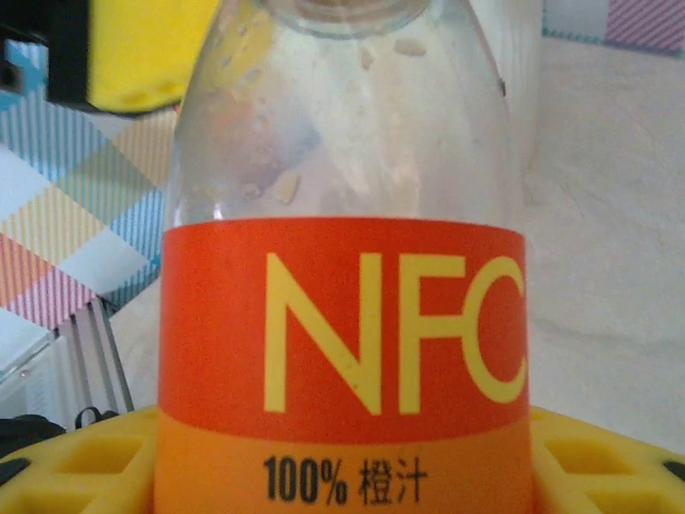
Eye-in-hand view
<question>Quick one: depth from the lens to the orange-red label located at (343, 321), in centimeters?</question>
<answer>The camera is separated from the orange-red label located at (343, 321) by 4.9 cm.</answer>
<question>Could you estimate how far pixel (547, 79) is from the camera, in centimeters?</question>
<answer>Pixel (547, 79) lies at roughly 51.6 cm from the camera.</answer>
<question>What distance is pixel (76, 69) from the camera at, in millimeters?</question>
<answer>The range from the camera to pixel (76, 69) is 127 mm.</answer>
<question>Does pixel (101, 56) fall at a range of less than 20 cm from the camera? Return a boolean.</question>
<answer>True</answer>
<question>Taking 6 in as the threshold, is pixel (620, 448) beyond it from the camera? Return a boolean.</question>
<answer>False</answer>
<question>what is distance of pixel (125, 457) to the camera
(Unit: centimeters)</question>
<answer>Pixel (125, 457) has a depth from the camera of 7.0 cm.</answer>
